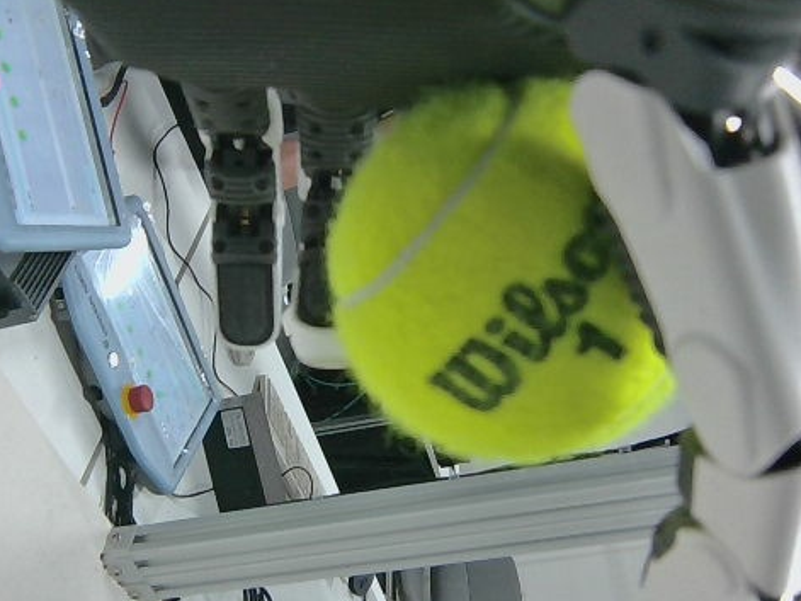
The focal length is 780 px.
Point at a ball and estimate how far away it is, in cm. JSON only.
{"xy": [500, 278], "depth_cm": 9.8}
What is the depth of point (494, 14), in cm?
8.0
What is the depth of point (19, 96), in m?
0.60
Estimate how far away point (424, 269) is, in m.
0.10
